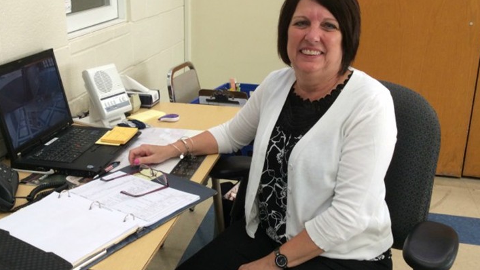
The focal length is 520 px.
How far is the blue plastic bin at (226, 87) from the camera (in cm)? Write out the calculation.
Endpoints: (190, 102), (258, 85)
True size ≈ 39.7 cm
Apparent size = √((258 - 190)² + (102 - 85)²) = 70 px
Distance = focal length · true size / apparent size = 520 · 39.7 / 70 = 294.9 cm
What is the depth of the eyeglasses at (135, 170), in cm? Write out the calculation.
Endpoints: (99, 179), (168, 186)
True size ≈ 20.4 cm
Apparent size = √((168 - 99)² + (186 - 179)²) = 69 px
Distance = focal length · true size / apparent size = 520 · 20.4 / 69 = 153.7 cm
